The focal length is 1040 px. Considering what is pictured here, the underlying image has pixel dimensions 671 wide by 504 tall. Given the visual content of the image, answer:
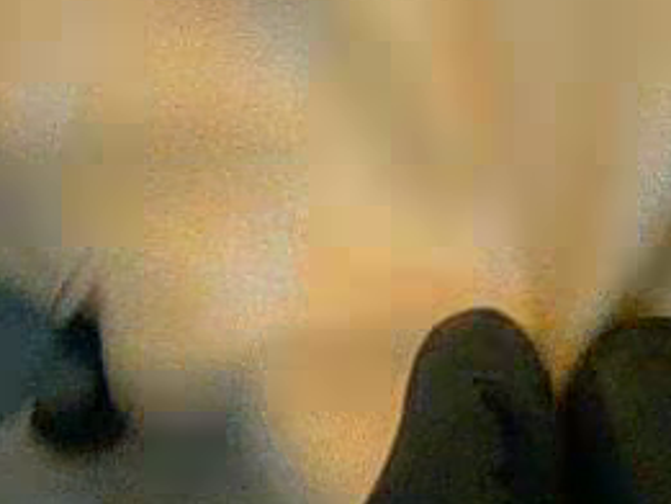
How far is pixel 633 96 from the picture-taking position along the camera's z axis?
0.088 metres

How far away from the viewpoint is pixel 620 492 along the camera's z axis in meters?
0.069

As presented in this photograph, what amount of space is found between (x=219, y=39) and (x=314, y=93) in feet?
0.045

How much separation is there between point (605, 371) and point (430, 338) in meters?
0.017

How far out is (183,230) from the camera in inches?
5.10

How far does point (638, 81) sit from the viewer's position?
0.087m

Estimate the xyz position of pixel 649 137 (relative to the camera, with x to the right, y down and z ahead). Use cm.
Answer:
(2.7, -1.0, 8.7)

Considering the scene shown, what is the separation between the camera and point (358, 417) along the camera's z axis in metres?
0.109

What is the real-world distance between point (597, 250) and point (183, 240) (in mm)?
58

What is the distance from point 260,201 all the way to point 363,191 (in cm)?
1.5

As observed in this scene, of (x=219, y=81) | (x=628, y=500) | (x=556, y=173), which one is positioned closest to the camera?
(x=628, y=500)

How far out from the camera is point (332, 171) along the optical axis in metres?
0.116

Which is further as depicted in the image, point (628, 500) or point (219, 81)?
point (219, 81)

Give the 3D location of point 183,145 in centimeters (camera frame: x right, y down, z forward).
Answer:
(-1.8, -1.3, 12.7)

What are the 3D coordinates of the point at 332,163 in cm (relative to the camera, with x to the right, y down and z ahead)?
(0.0, -1.0, 11.6)

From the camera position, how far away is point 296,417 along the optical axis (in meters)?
0.115

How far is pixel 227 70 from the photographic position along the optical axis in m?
0.122

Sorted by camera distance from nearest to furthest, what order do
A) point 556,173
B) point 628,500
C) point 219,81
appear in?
point 628,500
point 556,173
point 219,81

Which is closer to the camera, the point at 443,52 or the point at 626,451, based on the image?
the point at 626,451

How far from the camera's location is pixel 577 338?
0.089m
